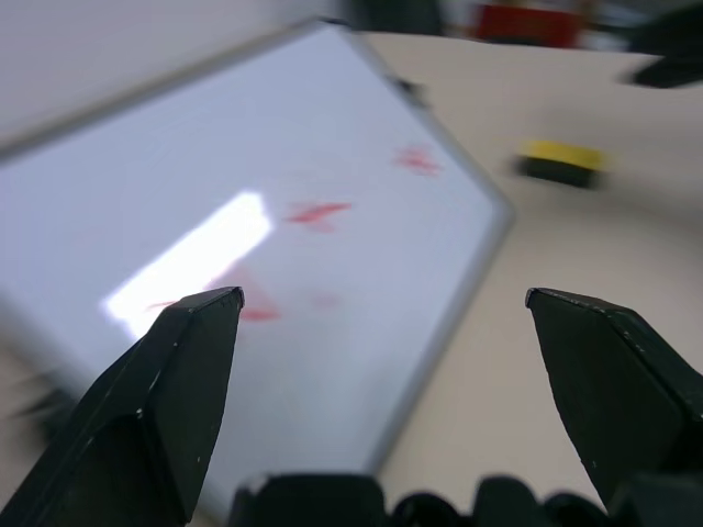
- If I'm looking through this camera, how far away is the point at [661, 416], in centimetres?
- around 6.2 centimetres
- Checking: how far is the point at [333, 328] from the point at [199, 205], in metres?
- around 0.081 metres
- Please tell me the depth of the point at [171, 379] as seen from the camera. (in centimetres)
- around 6.5 centimetres
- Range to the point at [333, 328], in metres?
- around 0.201 metres
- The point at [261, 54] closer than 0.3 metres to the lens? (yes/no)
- yes
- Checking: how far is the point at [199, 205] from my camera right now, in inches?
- around 7.5 inches
